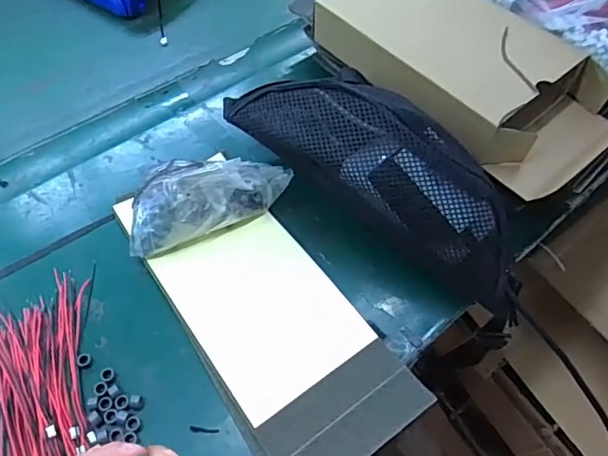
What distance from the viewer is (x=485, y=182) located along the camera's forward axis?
1.340 ft

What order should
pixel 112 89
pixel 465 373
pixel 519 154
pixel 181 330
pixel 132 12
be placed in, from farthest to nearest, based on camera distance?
pixel 465 373 → pixel 132 12 → pixel 112 89 → pixel 519 154 → pixel 181 330

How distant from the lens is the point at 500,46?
46.5cm

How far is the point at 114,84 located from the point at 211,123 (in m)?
0.130

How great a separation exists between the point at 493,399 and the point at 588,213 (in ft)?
1.052

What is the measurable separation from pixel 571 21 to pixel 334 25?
0.695 feet

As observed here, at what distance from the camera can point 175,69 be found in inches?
22.78

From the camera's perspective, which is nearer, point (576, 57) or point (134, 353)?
point (134, 353)

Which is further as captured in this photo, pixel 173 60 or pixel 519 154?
pixel 173 60

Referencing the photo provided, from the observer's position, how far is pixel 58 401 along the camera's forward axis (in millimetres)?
363

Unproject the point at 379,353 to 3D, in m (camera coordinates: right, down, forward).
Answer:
(0.058, 0.098, 0.408)

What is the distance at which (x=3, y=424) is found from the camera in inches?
13.94

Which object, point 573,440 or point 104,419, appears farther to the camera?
point 573,440

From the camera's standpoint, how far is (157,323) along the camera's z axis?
410mm

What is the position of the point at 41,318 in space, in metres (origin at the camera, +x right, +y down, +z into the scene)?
(-0.214, 0.073, 0.401)

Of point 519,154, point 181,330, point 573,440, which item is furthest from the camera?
point 573,440

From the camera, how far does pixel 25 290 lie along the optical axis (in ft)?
1.358

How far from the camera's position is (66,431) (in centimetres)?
35.3

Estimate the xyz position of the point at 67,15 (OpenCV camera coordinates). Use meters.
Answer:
(-0.316, -0.284, 0.643)

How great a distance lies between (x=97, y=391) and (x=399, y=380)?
0.226 metres

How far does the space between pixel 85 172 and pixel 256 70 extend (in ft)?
0.771

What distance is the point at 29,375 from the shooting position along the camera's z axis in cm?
37.3

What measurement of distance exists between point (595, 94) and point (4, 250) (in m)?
0.547
